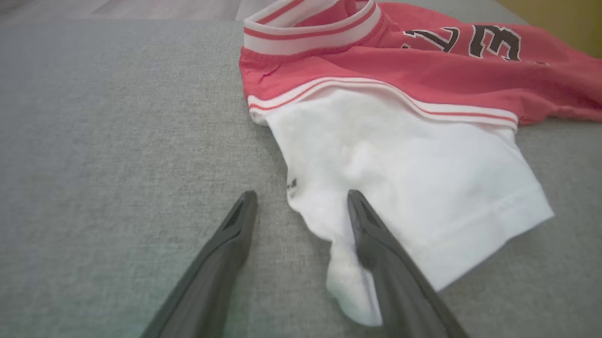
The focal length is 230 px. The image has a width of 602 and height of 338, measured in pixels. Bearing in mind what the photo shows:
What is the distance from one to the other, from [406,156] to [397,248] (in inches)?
2.25

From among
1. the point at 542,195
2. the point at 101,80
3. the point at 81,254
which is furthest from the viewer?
the point at 101,80

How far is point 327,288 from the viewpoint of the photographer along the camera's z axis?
0.084m

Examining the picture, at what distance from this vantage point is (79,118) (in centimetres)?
12.2

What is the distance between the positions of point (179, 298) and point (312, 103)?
9.8cm

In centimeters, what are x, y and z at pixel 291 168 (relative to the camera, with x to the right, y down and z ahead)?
(-0.4, -0.5, 10.3)

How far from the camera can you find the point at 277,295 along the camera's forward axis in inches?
3.26

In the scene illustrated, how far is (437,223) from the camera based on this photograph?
0.319ft

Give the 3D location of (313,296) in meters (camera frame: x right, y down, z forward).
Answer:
(0.005, 0.043, 0.083)

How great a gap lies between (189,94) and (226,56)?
0.182 ft

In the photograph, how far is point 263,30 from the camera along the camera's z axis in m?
0.149

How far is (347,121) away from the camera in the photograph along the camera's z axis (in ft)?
0.388

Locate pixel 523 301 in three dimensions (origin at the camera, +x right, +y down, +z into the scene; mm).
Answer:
(88, 48, 86)

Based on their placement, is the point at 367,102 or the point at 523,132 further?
the point at 523,132

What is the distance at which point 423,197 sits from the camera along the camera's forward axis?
0.339 ft

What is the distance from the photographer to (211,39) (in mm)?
196

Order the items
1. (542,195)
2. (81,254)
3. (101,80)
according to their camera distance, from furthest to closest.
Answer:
(101,80) > (542,195) > (81,254)

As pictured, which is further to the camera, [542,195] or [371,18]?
[371,18]

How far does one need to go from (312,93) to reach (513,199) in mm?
109

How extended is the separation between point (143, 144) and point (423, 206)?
0.447 feet

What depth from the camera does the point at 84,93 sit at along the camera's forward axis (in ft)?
0.446

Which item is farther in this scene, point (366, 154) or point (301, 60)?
point (301, 60)

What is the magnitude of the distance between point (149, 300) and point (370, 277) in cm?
7.6
